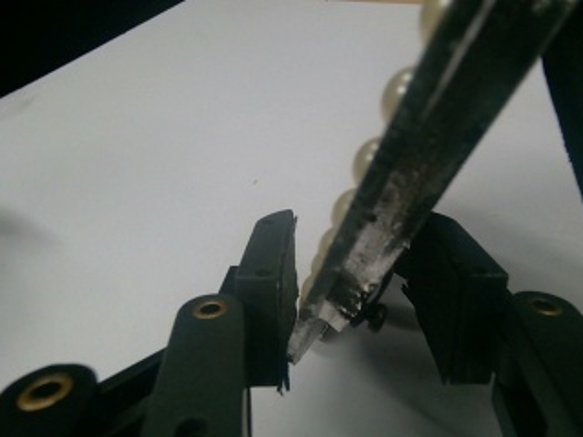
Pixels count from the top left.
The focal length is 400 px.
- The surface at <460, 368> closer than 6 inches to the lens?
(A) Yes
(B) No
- (A) Yes
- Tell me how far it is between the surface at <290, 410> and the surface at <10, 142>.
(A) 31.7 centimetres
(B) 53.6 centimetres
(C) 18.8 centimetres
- (A) 31.7 centimetres
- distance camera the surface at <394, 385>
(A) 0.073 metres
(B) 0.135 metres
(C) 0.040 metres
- (B) 0.135 metres
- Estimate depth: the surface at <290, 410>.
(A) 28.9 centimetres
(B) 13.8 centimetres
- (B) 13.8 centimetres
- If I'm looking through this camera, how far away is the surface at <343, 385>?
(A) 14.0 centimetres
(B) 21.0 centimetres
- (A) 14.0 centimetres
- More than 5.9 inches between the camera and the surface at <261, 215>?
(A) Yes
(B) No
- (A) Yes
